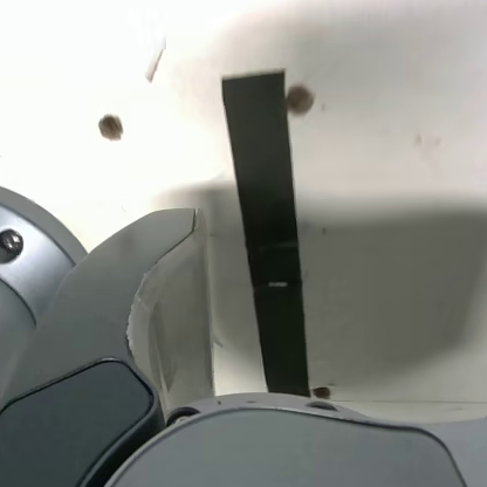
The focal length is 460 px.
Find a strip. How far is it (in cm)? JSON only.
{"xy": [269, 232], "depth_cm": 17.1}
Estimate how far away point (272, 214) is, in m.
0.17
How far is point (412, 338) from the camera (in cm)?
18.8
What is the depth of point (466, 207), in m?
0.15
